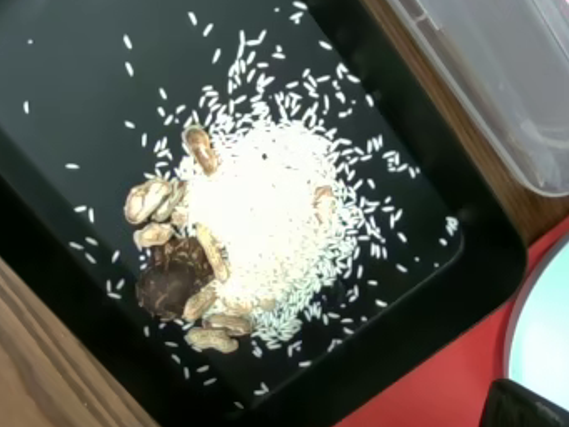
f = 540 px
is point (156,324) closer than 0.41 metres to the camera
Reply YES or NO.

YES

How much distance separates the camera from point (122,222)?

0.265 metres

Can you tell how far point (132,7) is from the camera?

0.245 metres

